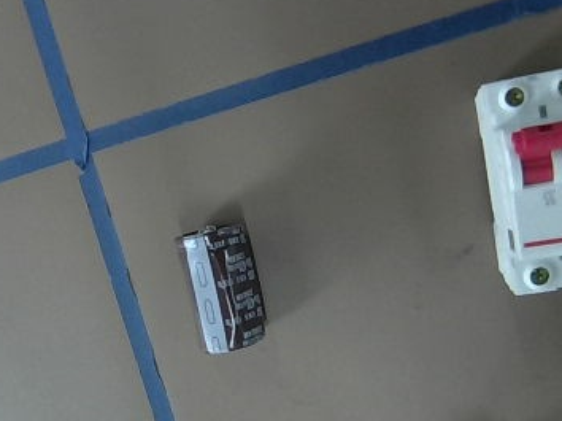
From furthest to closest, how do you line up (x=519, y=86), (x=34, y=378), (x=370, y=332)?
(x=34, y=378), (x=370, y=332), (x=519, y=86)

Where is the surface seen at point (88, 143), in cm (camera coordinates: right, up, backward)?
(-8.8, 3.1, -33.6)

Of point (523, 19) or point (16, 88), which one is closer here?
point (523, 19)

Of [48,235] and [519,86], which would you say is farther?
[48,235]

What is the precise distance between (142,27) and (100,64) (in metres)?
0.025

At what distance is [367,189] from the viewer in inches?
12.57

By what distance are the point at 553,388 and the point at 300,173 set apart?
141 mm

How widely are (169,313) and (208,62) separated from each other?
0.115 m

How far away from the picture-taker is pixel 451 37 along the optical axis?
0.309m

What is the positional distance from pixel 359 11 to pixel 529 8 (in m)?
0.067

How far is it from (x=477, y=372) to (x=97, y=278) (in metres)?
0.177

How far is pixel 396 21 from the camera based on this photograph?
1.021 feet

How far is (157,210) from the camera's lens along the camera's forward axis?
1.095ft

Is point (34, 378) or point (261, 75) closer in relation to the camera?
point (261, 75)

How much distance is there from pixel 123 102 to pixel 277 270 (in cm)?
10.3

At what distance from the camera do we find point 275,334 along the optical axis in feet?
1.085

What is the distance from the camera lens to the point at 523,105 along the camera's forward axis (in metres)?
0.264

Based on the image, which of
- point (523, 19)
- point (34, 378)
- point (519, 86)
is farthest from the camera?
point (34, 378)

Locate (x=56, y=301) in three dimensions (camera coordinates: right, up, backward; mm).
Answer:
(-108, -43, -345)

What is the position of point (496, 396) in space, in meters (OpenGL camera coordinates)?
(0.093, -0.081, -0.319)

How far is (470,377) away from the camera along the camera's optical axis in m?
0.320

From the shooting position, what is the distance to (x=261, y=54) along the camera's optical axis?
0.320 metres

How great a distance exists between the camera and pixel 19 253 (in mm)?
346
